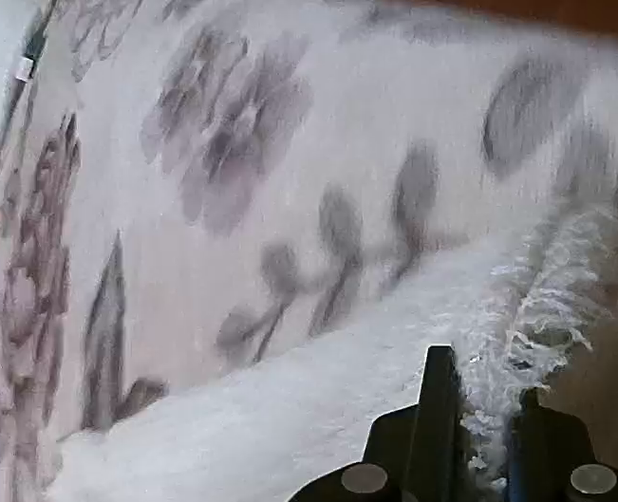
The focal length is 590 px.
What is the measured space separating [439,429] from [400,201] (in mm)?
126

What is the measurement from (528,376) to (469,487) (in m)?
0.025

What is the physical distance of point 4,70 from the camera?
1064 millimetres

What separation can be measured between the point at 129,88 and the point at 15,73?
78.4cm

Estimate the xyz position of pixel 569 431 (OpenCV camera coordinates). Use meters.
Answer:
(0.041, 0.030, 0.085)

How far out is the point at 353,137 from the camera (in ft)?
0.764

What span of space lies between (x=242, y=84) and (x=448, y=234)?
173 mm

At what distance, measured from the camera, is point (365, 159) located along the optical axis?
0.736 feet

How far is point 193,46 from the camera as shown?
0.381 metres

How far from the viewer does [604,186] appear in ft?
0.483

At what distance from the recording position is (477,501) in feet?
0.302

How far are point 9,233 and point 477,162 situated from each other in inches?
31.36

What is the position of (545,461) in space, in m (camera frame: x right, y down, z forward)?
(0.034, 0.033, 0.079)

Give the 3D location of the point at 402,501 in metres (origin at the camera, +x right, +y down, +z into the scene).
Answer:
(0.012, 0.037, 0.080)

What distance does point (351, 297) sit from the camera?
219 millimetres

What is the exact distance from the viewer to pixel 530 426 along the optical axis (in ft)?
0.288

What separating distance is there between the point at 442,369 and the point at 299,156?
0.543ft

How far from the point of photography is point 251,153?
0.292m
